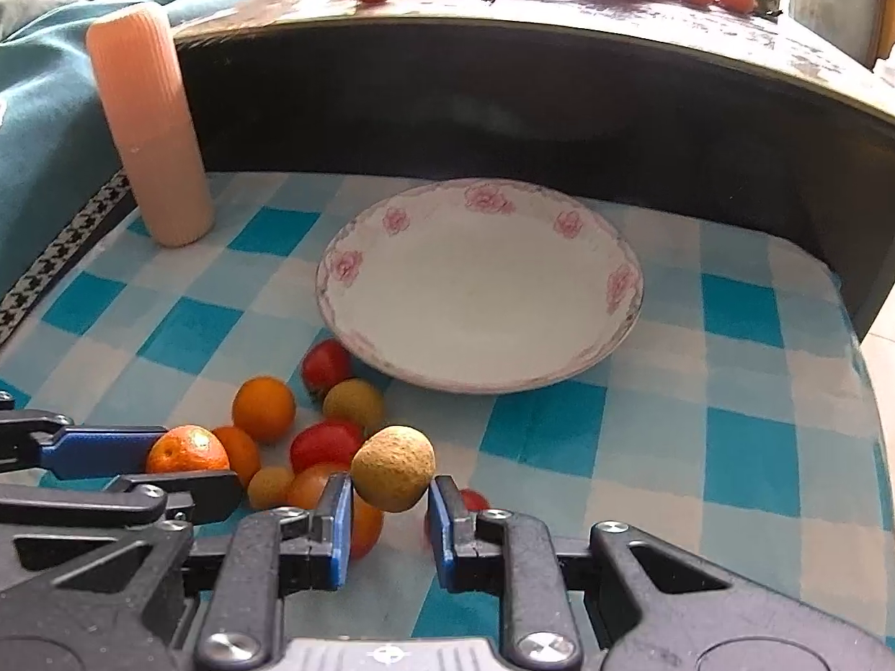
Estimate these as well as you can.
Query: With only the camera's flash lighting them and equally reflective surfaces, which should I tell someone will look brighter, the yellowish fruit at column 393, row 466 or the red tomato at column 326, row 365?
Result: the yellowish fruit
Query: In image coordinates where y increases downward, which object has the smaller y value: the yellowish fruit at column 393, row 466 or the red tomato at column 326, row 365?
Result: the red tomato
